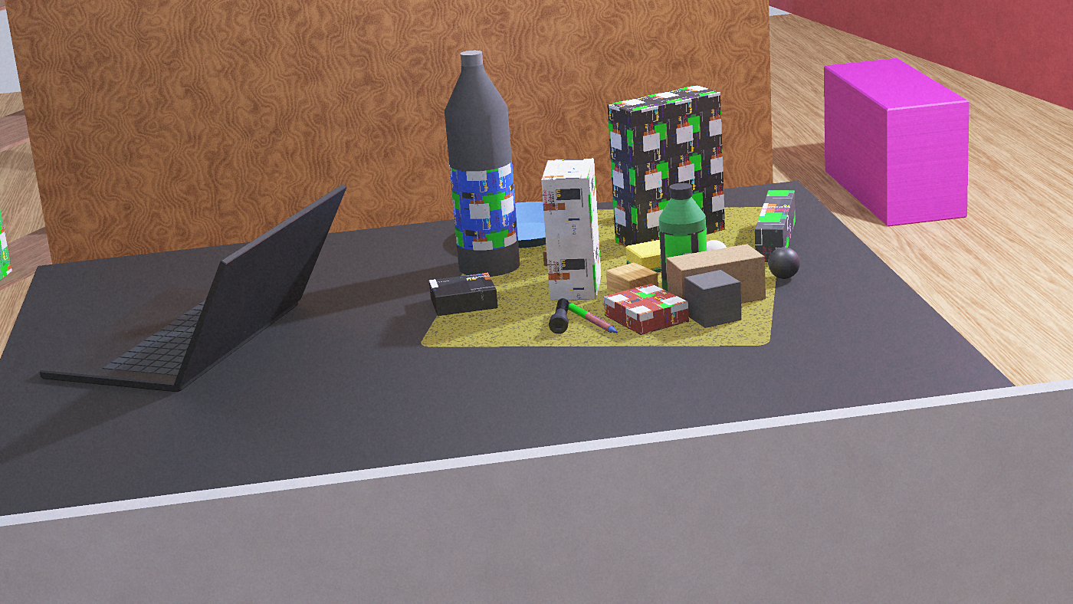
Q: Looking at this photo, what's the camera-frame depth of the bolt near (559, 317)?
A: ~2.17 m
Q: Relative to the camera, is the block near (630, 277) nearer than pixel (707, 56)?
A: yes
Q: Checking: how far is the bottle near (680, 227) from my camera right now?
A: ~2.25 m
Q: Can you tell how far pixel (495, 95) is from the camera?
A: ~2.34 m
